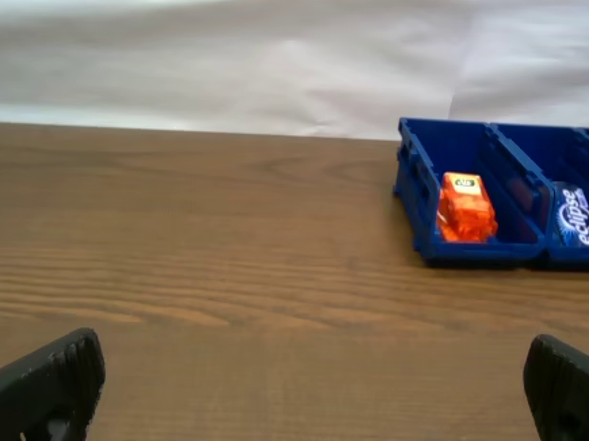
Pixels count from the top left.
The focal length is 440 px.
How far is the orange candy at column 466, row 210 from where the fingertips are, in metres? Answer in a sentence. From the end effector fingertips to the orange candy at column 466, row 210 it is 0.332 meters.
am i left of the blue pack at column 577, row 223 yep
How far off is the blue pack at column 577, row 223 from whoever took this picture, in metres? Answer in a sentence. The blue pack at column 577, row 223 appears at a camera distance of 0.399 meters.
